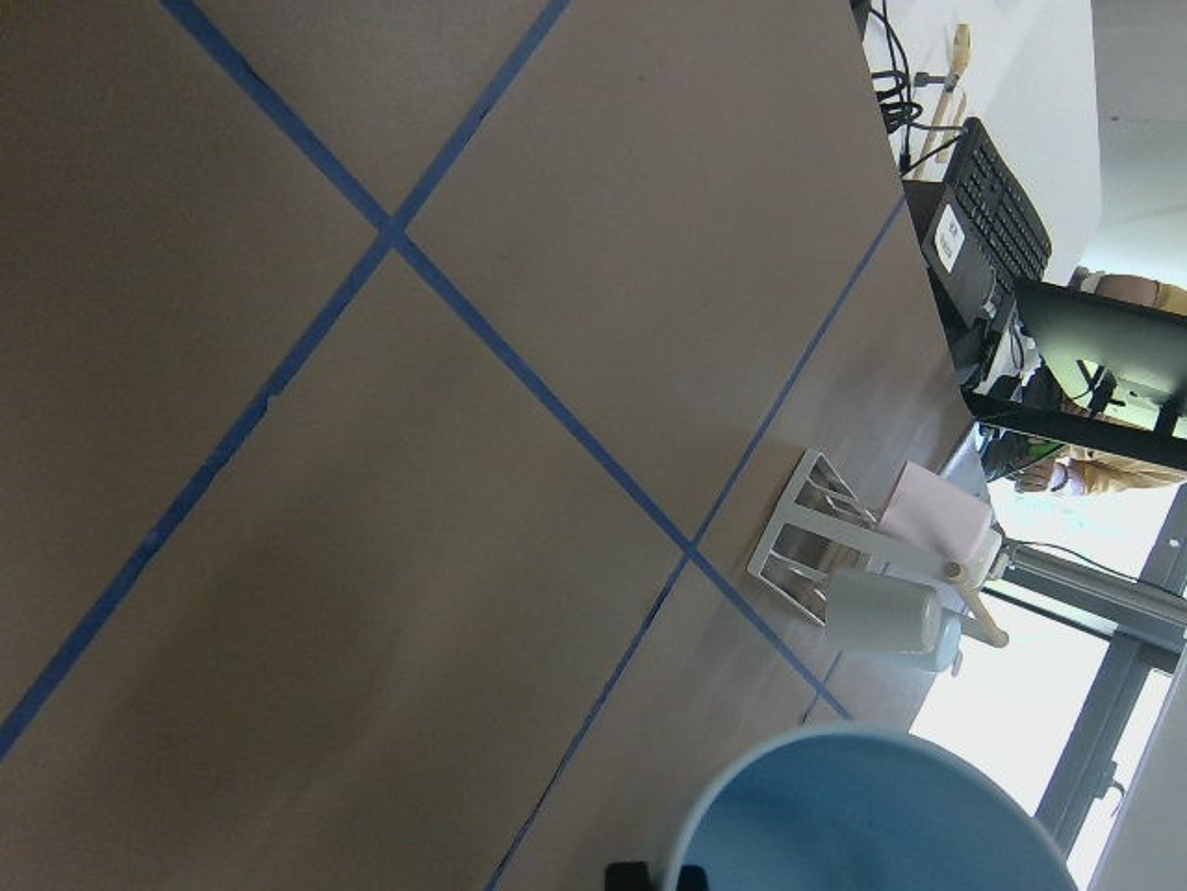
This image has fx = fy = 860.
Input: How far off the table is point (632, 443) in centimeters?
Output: 0.0 cm
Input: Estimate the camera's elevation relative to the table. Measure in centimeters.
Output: 38.5 cm
